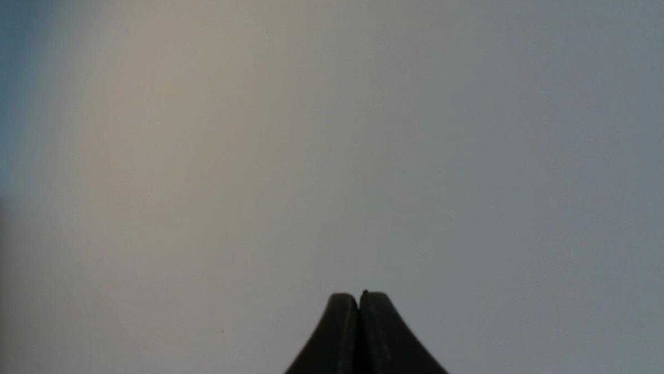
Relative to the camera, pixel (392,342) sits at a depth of 8.8 centimetres.
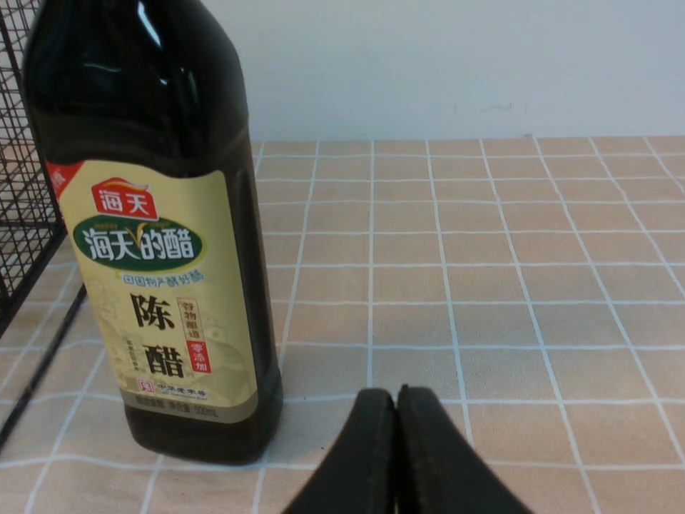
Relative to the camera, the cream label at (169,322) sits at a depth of 25.2 centimetres.
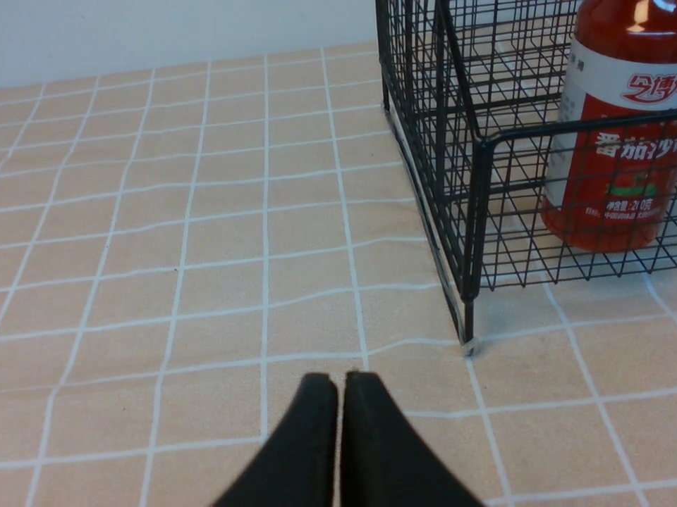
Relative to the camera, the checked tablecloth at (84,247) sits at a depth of 37.6 centimetres.
